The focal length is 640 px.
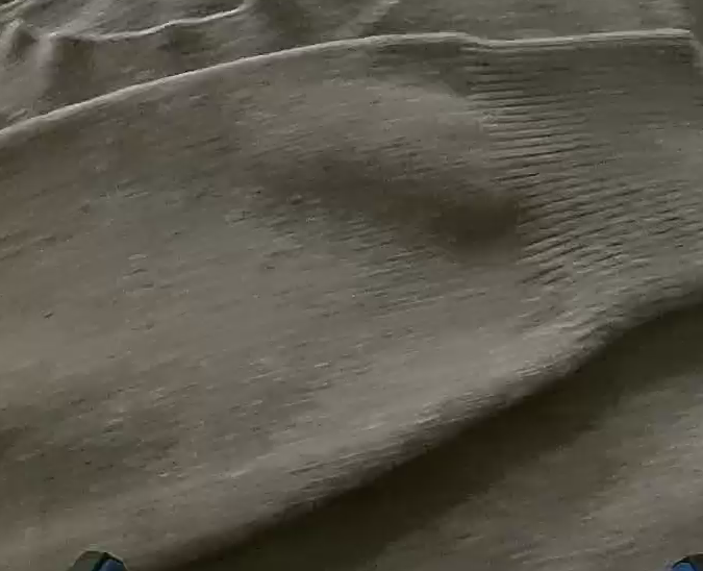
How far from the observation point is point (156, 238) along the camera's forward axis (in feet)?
0.53

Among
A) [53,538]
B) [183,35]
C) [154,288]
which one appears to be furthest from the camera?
[183,35]

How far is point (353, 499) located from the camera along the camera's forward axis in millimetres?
139

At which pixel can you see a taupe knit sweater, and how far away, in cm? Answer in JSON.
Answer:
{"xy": [285, 305], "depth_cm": 15.5}

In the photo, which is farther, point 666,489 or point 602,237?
point 602,237

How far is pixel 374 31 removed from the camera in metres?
0.18

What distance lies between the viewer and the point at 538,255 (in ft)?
0.52

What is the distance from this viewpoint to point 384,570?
133 millimetres

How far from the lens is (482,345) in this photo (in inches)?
5.95

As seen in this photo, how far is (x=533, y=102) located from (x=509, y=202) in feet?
0.11

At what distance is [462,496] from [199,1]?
16.3 centimetres

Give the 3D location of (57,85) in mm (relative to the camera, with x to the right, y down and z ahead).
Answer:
(-91, -64, 180)

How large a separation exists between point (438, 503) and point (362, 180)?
0.272 feet

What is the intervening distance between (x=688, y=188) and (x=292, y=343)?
0.392ft

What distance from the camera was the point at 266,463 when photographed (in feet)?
0.46

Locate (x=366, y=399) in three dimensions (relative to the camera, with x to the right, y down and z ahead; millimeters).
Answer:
(3, 26, 147)

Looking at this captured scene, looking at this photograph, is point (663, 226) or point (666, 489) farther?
point (663, 226)

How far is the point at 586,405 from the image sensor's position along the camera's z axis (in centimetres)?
14.6
